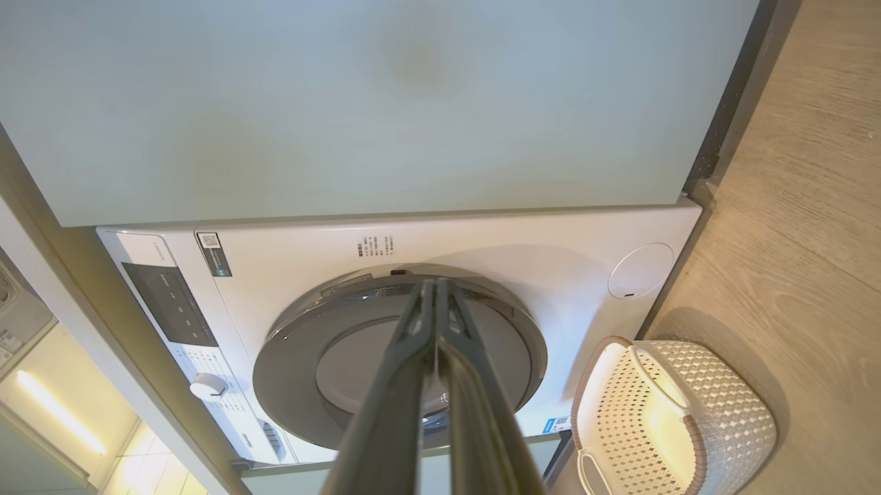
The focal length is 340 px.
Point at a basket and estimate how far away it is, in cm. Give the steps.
Location: (674, 432)
Opposite edges: (572, 415), (771, 415)
Size in the image = 771 - 572 = 199 px
Real size ≈ 30.9 cm
Depth = focal length * real size / size in the image = 340 * 30.9 / 199 = 52.8 cm
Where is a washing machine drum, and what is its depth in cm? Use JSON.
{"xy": [316, 366], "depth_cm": 53.7}
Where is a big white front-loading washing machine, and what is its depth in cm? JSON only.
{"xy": [270, 296], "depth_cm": 44.7}
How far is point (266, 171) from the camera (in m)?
0.362
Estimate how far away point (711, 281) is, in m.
0.506
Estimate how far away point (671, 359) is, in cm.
46.3
